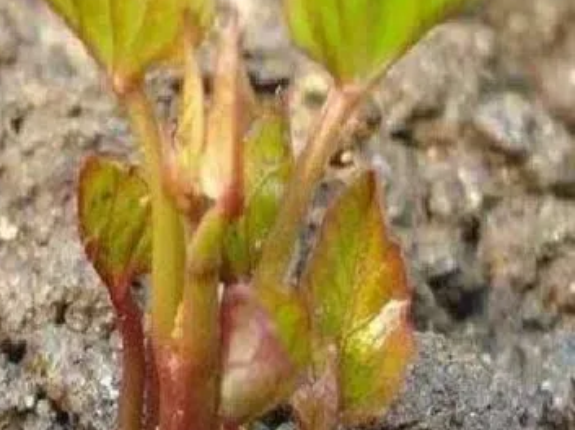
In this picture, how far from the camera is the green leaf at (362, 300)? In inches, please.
11.8 in
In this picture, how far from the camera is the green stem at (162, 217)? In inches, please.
11.3 in
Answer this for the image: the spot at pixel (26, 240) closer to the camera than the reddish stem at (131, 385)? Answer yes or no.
no
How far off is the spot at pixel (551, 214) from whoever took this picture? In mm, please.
373 mm
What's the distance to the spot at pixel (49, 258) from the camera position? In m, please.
0.344 m
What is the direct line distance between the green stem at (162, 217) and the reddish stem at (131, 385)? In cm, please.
2.5 cm
